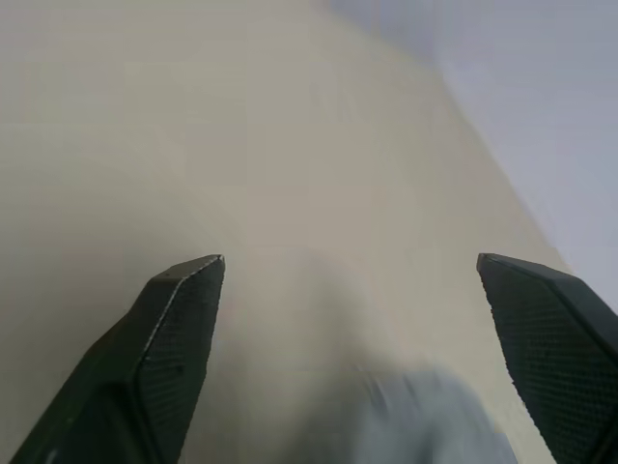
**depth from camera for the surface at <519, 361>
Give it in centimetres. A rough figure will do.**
8 cm.

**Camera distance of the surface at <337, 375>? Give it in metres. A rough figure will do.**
0.17 m.

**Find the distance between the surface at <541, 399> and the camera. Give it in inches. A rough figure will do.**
3 in.

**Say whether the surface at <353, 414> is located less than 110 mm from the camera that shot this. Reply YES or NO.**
NO.

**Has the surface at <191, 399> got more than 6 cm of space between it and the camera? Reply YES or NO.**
YES.

